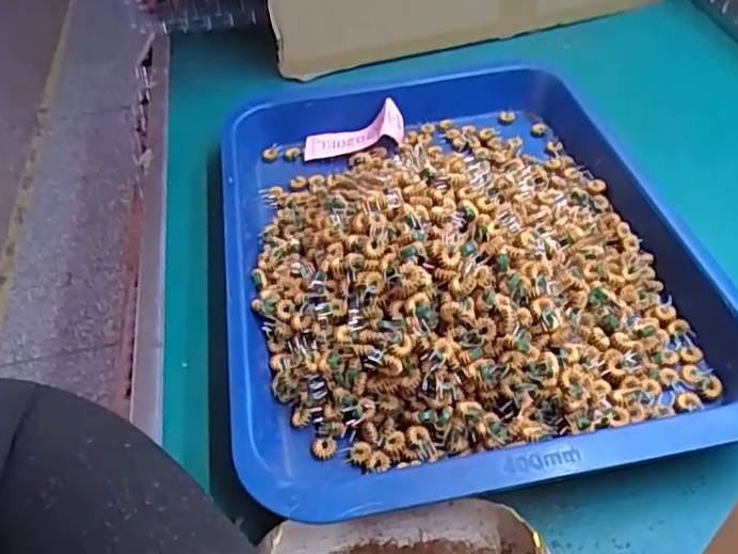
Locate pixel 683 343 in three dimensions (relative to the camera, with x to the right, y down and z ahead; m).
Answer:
(0.189, 0.040, 0.388)

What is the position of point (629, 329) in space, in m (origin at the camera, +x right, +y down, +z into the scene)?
(0.153, 0.031, 0.378)

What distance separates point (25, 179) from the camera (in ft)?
6.061

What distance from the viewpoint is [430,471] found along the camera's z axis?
0.301 meters

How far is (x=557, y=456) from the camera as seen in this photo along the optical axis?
307mm

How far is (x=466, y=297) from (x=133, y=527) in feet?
0.633

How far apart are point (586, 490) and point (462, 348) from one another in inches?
3.94

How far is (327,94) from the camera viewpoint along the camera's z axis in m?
0.562

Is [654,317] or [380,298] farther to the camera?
[654,317]

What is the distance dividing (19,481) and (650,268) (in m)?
0.373

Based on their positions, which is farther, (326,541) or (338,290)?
(338,290)

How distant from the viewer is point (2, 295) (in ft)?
4.949

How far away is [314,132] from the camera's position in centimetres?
57.0

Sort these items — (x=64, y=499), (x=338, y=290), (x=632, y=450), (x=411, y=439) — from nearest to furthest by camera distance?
(x=64, y=499) → (x=632, y=450) → (x=411, y=439) → (x=338, y=290)

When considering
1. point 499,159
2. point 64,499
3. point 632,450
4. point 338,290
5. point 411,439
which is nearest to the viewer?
point 64,499

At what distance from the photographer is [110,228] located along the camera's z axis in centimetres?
159.7

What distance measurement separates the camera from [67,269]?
154.4 centimetres

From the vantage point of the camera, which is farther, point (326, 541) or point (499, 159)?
point (499, 159)

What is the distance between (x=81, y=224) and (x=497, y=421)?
1511mm

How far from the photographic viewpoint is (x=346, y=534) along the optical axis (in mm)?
321

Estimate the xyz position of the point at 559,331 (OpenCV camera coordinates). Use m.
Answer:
(0.104, 0.030, 0.353)

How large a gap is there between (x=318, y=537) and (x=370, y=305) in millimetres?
124

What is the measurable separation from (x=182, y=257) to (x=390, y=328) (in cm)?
28.4
